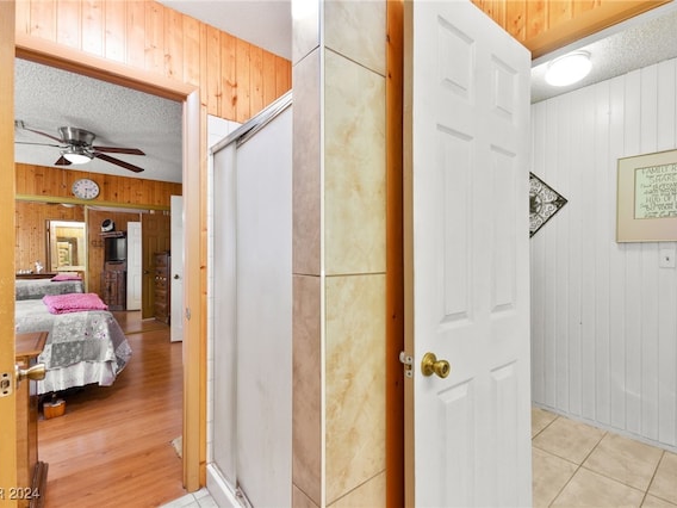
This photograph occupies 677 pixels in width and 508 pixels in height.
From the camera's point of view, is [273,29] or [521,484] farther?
[273,29]

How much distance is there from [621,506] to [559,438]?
61 cm

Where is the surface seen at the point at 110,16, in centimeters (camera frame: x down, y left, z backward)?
(-114, 109, -171)

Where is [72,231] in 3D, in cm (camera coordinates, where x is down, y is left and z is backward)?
(-43, 515, -701)

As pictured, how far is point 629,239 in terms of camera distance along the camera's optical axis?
224 cm

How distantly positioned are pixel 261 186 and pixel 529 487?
1.63 metres

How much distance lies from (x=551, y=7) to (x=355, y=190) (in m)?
1.05

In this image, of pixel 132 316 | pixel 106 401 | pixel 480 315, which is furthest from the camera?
pixel 132 316

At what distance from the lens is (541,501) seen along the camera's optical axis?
172cm

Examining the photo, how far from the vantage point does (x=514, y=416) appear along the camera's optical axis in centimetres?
128

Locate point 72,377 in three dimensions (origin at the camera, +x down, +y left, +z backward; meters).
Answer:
(1.03, 2.21, -3.00)

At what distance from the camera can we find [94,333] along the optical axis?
10.4ft

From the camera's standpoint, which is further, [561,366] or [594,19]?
[561,366]

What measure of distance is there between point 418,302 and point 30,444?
81.7 inches

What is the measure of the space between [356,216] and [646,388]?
2537mm

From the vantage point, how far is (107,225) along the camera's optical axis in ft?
24.3

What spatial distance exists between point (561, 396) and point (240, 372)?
241 centimetres

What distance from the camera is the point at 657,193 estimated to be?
2.13 meters

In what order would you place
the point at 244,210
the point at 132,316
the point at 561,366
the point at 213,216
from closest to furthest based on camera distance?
the point at 244,210, the point at 213,216, the point at 561,366, the point at 132,316

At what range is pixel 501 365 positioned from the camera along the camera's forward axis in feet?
4.02

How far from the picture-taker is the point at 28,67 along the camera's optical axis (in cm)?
250

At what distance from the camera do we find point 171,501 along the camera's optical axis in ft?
6.17

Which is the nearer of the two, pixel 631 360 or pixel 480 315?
pixel 480 315
